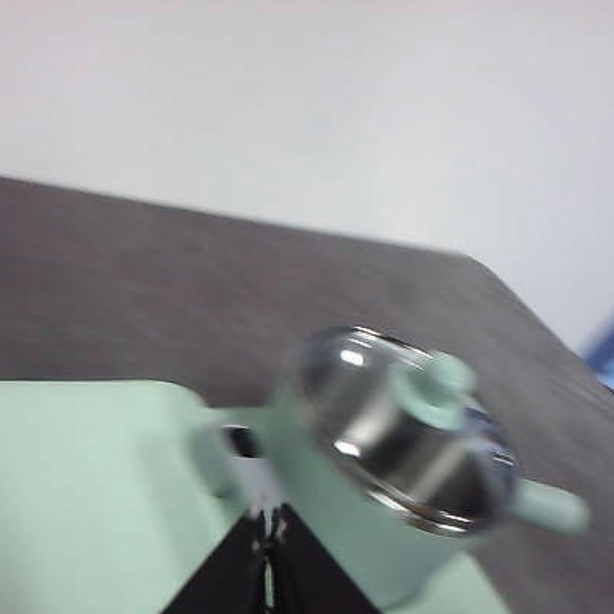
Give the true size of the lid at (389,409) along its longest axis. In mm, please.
150 millimeters
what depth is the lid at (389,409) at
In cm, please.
40.6 centimeters
